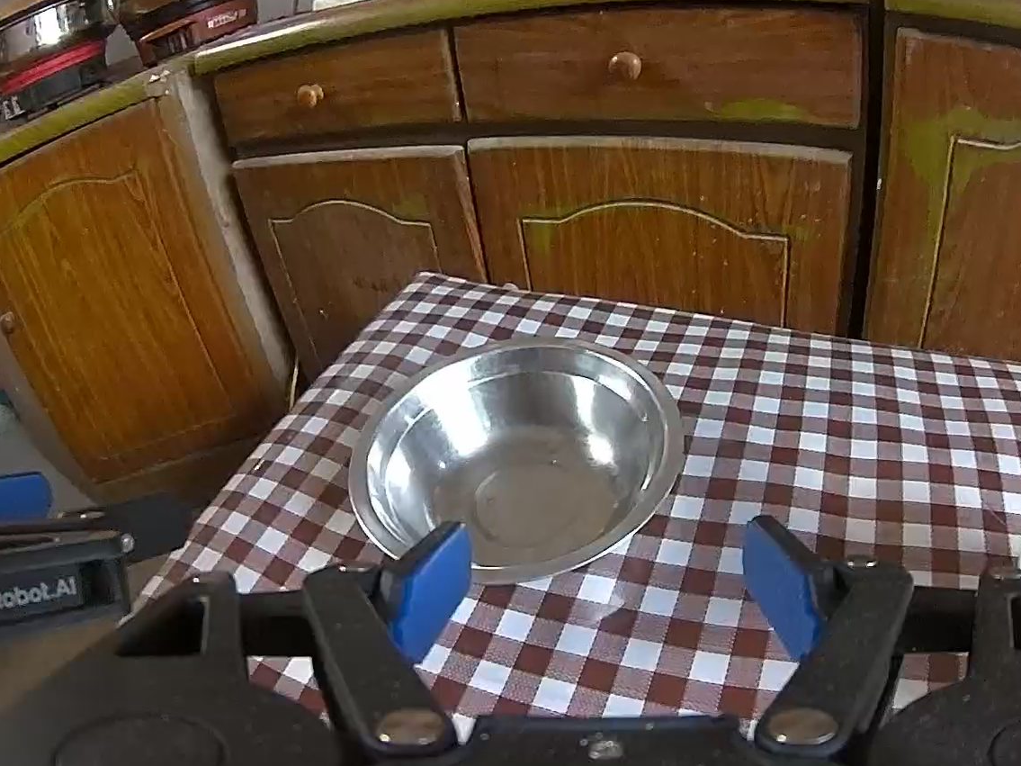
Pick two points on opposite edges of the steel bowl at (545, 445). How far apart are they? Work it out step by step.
Actual size ≈ 16.8 cm
Edge pixels: (350, 490), (682, 432)
Apparent size = √((682 − 350)² + (490 − 432)²) = 337 px
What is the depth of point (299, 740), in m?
0.05
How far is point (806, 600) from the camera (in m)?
0.09
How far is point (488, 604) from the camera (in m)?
0.31
